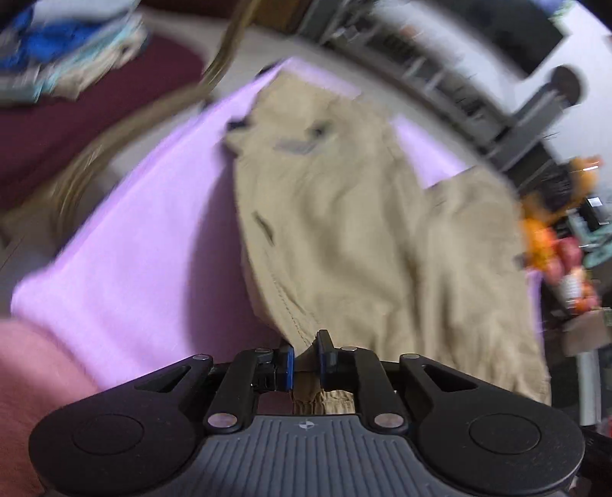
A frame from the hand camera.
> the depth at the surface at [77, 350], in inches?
4.7 inches
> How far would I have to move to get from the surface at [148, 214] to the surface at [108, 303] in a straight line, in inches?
2.9 inches
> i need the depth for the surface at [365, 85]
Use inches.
60.8 inches
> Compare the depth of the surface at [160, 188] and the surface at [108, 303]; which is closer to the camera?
the surface at [108, 303]
